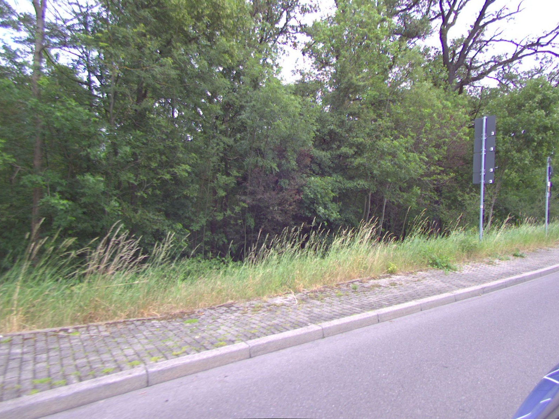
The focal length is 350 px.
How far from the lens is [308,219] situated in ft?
52.0

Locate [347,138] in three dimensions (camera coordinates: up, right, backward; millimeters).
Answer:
(2973, 2950, -15114)

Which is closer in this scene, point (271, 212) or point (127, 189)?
point (127, 189)

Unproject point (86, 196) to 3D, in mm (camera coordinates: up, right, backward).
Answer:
(309, -4645, -8294)

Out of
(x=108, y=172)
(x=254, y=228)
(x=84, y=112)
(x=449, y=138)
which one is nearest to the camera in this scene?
(x=84, y=112)

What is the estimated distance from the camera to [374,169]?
544 inches

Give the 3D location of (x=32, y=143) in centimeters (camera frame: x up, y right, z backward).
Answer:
(163, -635, -884)

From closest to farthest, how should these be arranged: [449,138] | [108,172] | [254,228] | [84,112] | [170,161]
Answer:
[84,112] < [108,172] < [170,161] < [254,228] < [449,138]

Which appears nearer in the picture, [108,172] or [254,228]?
[108,172]

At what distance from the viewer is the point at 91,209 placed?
32.7ft

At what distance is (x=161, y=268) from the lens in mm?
10460

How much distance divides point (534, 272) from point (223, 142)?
34.3ft

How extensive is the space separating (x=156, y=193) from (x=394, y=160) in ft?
31.4

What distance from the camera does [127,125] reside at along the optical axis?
1060 cm

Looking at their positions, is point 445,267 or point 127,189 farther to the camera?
point 127,189

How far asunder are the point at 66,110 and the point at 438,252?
378 inches

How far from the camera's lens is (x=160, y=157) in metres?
10.9

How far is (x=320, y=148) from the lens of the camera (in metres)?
15.1

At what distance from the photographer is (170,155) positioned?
10.8 metres

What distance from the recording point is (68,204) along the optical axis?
9127 mm

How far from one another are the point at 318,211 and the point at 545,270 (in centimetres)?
685

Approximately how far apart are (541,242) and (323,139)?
937 cm

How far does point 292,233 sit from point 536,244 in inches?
359
